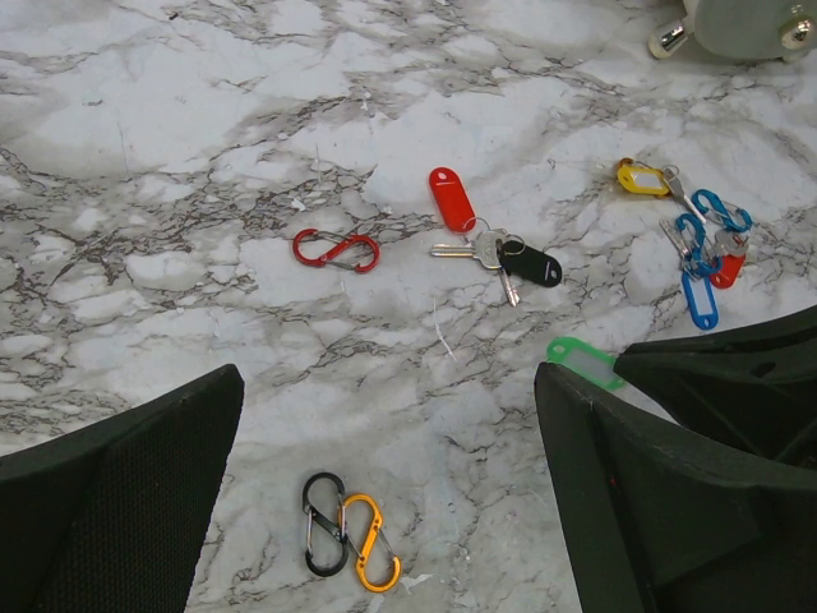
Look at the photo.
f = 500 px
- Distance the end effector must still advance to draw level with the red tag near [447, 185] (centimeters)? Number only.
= 19.4
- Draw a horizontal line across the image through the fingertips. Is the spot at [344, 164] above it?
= yes
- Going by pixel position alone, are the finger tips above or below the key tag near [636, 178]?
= below
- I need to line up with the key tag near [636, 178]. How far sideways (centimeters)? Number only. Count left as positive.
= -17.2
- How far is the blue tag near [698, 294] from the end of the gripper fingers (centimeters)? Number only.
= 30.9
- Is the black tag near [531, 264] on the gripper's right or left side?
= right
